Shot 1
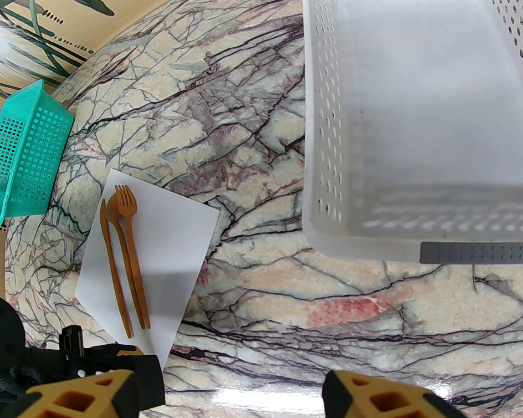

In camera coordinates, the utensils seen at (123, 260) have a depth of 34 centimetres.
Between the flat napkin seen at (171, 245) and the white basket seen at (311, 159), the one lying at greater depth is the flat napkin.
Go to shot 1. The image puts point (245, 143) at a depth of 29 centimetres.
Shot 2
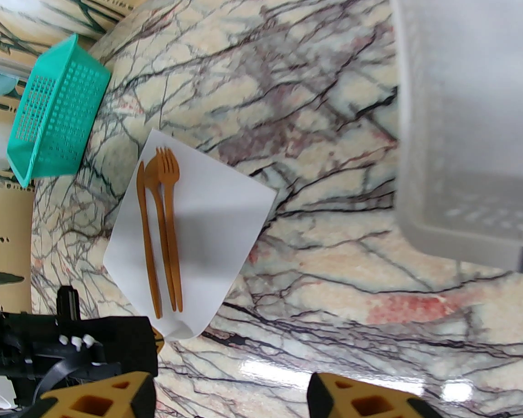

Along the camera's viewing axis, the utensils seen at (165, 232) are 31 centimetres out.
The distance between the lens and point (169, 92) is 35 centimetres.
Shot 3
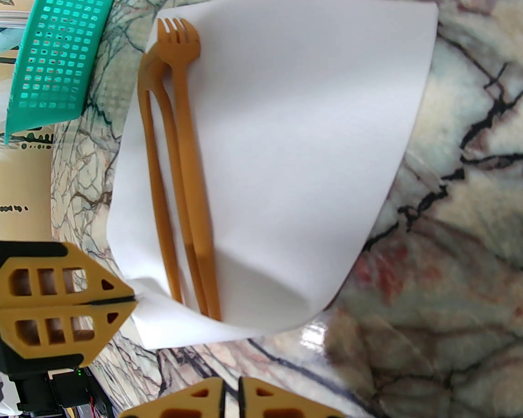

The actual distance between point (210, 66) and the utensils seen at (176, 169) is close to 6 centimetres.
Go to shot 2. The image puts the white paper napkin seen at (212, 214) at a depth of 28 centimetres.
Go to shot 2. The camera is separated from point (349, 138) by 22 centimetres.
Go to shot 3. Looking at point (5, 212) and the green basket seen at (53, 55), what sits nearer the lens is the green basket seen at (53, 55).
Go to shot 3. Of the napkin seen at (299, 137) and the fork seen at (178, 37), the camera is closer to the napkin.
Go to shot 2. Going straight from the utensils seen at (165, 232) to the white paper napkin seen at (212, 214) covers 6 centimetres.
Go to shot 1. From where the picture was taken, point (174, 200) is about 32 centimetres away.
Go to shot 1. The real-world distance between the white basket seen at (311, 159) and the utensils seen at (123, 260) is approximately 27 centimetres.
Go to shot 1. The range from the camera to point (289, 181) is 26 centimetres.
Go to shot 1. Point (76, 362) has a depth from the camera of 20 centimetres.
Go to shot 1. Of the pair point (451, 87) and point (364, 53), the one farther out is point (364, 53).
